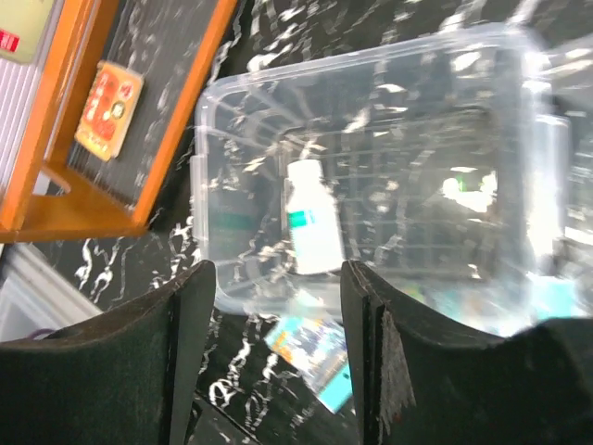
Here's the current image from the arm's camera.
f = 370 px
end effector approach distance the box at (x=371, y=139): 7.6 in
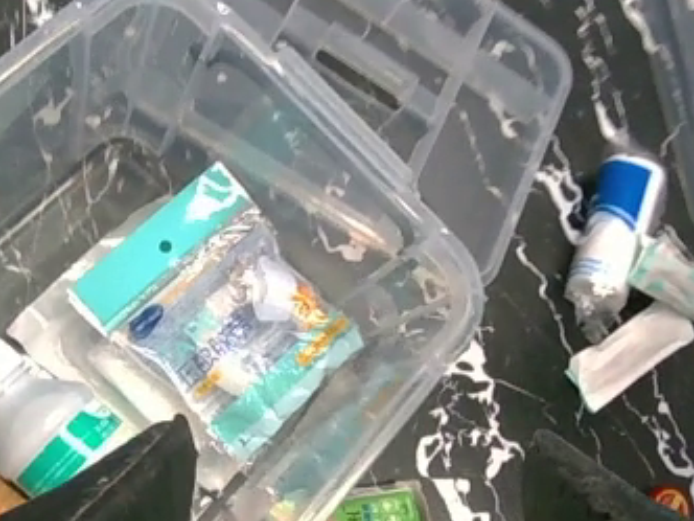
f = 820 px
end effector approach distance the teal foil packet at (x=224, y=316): 5.3 in
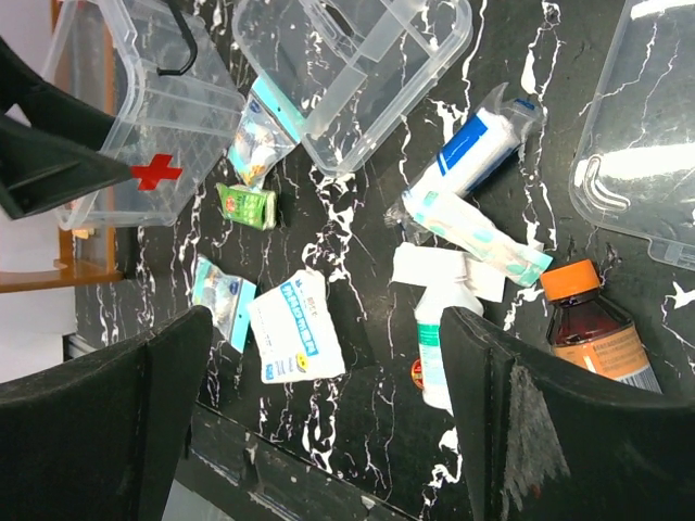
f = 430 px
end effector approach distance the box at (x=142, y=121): 9.7 in
